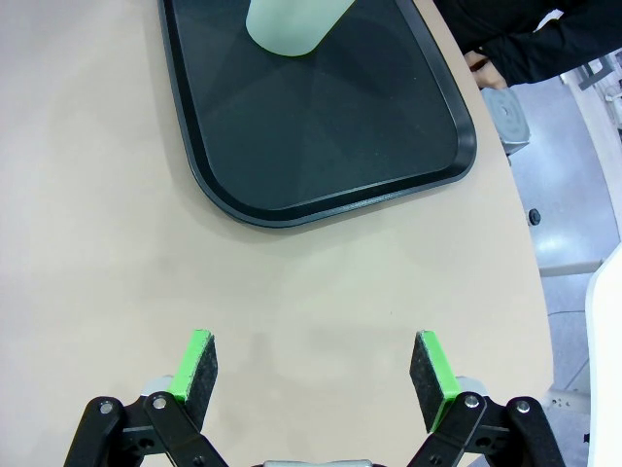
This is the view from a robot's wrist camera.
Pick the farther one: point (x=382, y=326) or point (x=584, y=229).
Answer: Point (x=584, y=229).
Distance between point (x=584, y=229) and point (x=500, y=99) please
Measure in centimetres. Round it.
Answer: About 132 cm.
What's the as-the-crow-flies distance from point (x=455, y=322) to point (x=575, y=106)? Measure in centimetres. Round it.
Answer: About 261 cm.
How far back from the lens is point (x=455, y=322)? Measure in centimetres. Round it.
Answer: About 29 cm.
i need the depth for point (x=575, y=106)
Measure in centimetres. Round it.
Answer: About 188 cm.
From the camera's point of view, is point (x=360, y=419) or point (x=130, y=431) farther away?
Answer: Point (x=360, y=419).
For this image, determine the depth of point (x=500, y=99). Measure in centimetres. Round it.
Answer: About 97 cm.
